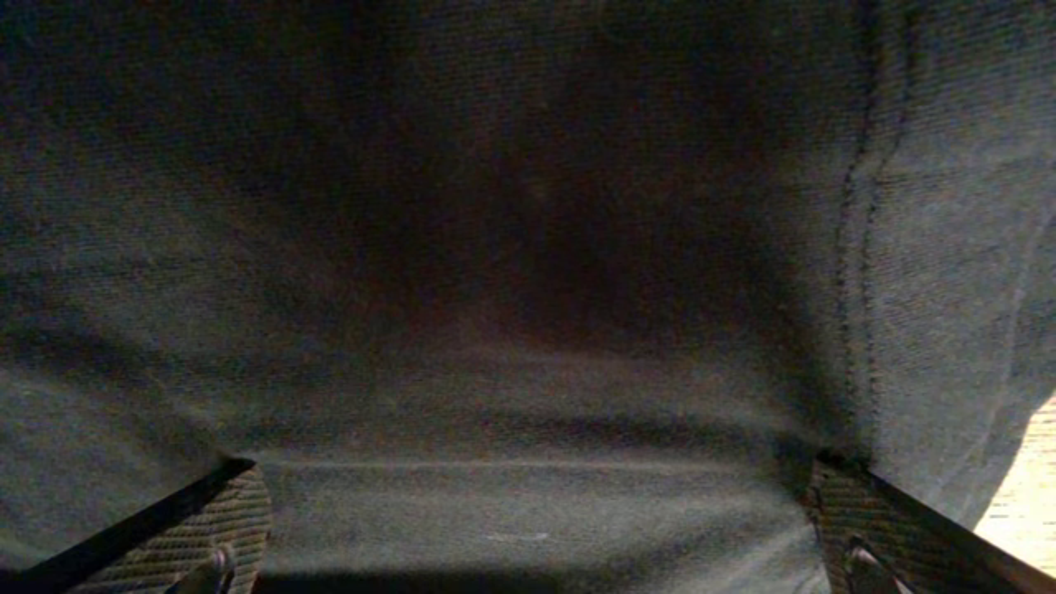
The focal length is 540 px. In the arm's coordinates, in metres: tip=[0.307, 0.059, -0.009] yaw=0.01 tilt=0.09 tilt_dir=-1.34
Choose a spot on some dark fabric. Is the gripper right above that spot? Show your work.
Dark fabric: at (518, 263)
Where the gripper would land: (521, 466)
Gap right in the image: about -0.001 m
Gap up in the image: about 0.044 m
Image right, in the arm's axes = (cos(yaw), sin(yaw)) = (cos(0.01), sin(0.01)) = (1.000, 0.010)
Image up, in the arm's axes = (-sin(yaw), cos(yaw)) = (-0.010, 1.000)
Move = gap right * image right + gap up * image up = -0.001 * (1.000, 0.010) + 0.044 * (-0.010, 1.000) = (-0.001, 0.044) m
Target = tip + move = (0.307, 0.059) + (-0.001, 0.044) = (0.306, 0.103) m
Distance to move = sqrt((-0.001)^2 + 0.044^2) = 0.044 m
Lined up (within 0.02 m)? 0.044 >= 0.02, so no
